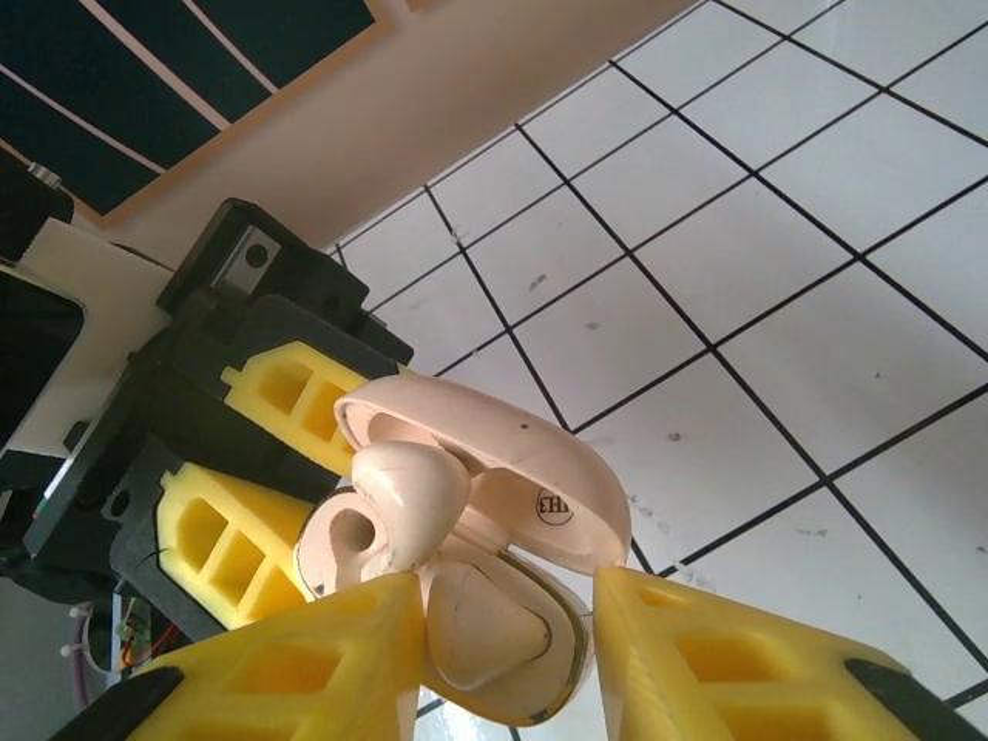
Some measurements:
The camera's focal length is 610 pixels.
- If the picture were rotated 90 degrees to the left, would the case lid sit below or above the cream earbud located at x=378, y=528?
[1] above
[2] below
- [1] above
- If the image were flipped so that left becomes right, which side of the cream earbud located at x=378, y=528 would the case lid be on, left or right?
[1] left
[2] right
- [1] left
